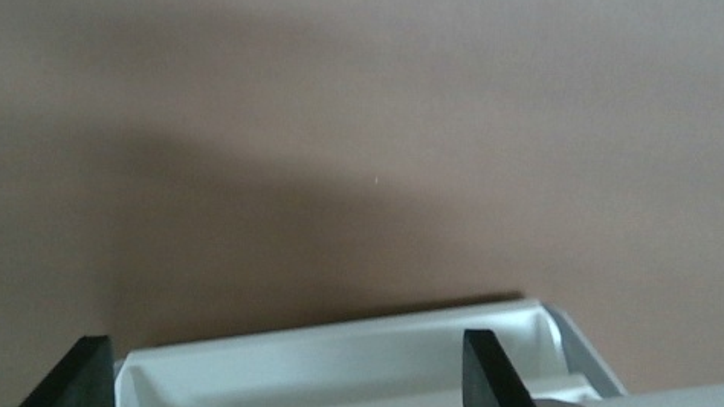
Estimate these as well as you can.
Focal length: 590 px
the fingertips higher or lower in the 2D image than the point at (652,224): Lower.
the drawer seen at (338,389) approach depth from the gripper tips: 17.4 cm.
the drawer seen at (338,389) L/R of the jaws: Right.
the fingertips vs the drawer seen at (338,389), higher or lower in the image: Higher.
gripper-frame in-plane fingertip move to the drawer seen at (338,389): Right 1.7 cm / down 11.1 cm.
